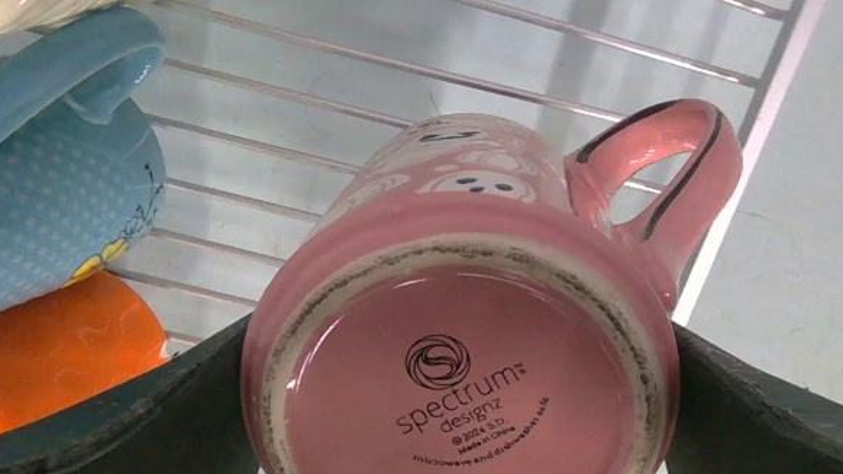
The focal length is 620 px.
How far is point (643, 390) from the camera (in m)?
0.111
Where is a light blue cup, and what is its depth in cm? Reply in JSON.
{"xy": [10, 174], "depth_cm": 17.5}
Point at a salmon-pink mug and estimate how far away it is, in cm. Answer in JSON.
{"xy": [462, 355], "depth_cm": 10.9}
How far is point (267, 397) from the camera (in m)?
0.110
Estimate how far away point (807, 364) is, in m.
0.322
